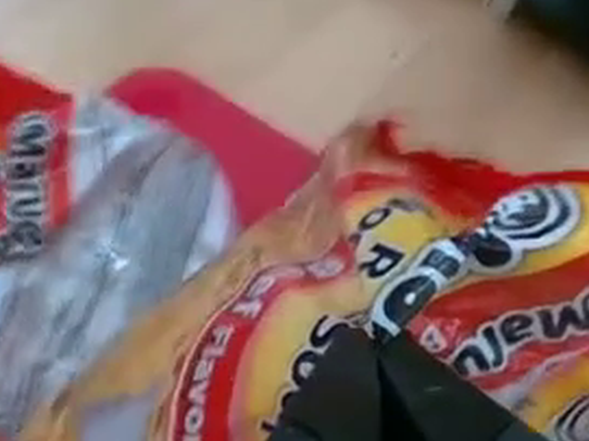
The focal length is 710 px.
Quick sanity check: point 159,164 more than 0.5m out from the camera? (yes/no)
No

Estimate the distance that separates point 492,133 and point 503,416. [m]
0.258m

How much further from the camera does point 94,187 appear to be than point 503,416? [m]
0.115m

the depth at point 585,142? [m]
0.321m

How far does the camera sit from point 107,224? [m]
0.192m

Estimate the true distance between point 107,224 and point 94,187. [m]
0.010m

What's the camera's distance to point 492,133? [m]
0.318m

Could you estimate how far point 22,101 is from the camera? [m]
0.265m

